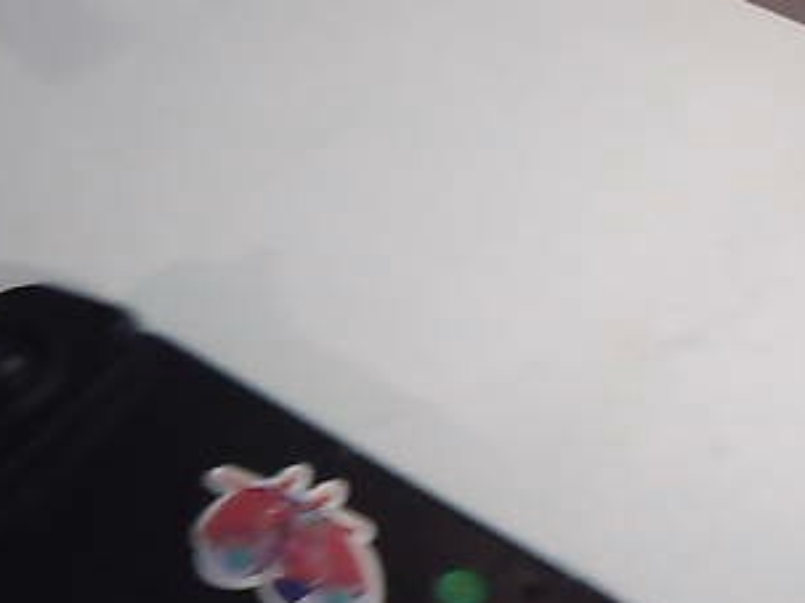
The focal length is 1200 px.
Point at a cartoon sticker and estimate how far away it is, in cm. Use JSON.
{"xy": [282, 537], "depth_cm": 26.2}
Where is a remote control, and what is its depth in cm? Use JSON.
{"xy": [54, 484], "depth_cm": 26.7}
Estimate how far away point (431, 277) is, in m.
0.334
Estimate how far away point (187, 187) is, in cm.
35.3
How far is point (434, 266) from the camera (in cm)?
33.6
